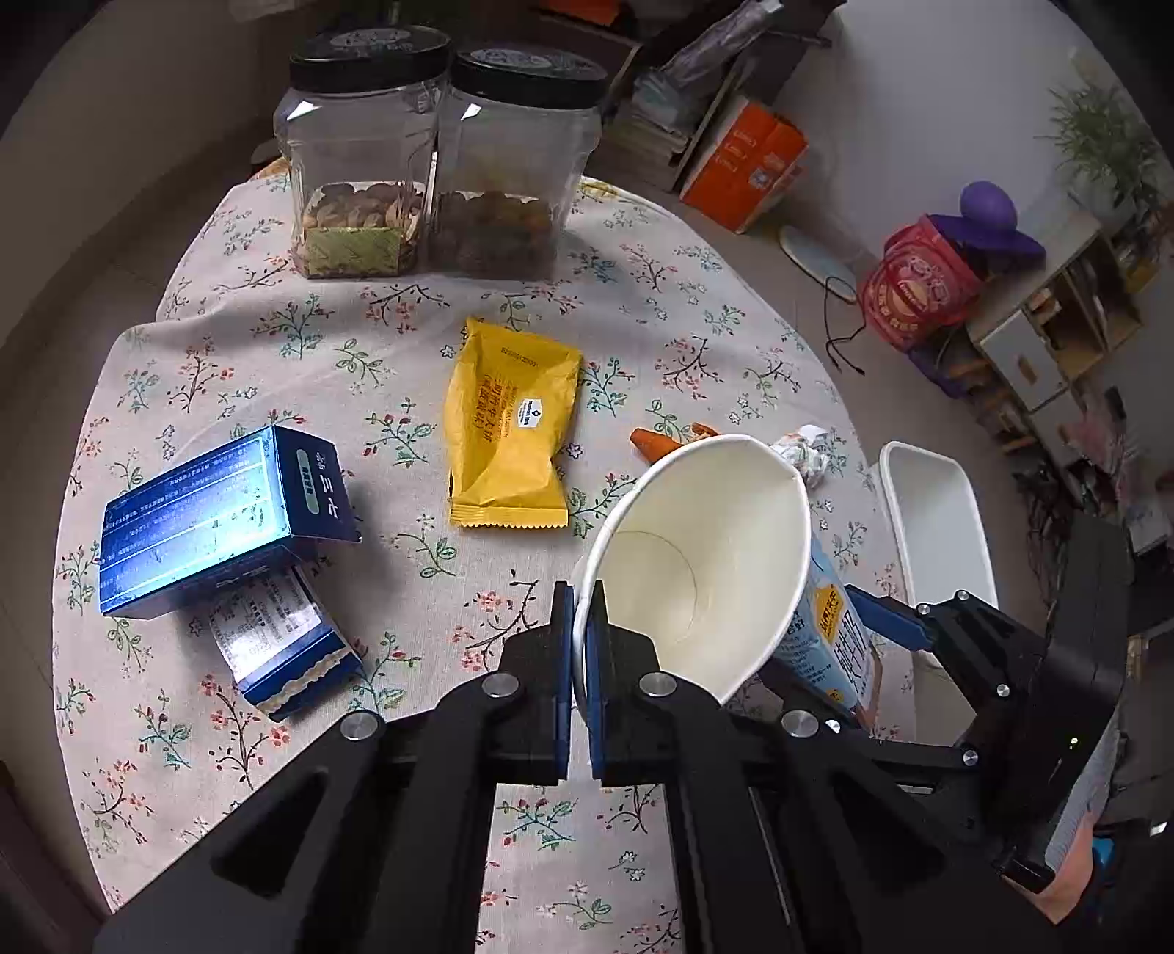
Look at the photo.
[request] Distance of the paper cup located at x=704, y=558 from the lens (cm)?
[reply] 14.6 cm
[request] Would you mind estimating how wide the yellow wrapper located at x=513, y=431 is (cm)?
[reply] 6.6 cm
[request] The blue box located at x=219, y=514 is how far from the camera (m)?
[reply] 0.137 m
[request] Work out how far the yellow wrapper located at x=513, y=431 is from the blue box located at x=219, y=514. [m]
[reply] 0.153 m
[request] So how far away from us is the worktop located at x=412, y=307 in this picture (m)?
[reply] 0.247 m
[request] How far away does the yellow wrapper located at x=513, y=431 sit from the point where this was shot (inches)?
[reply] 9.4 in
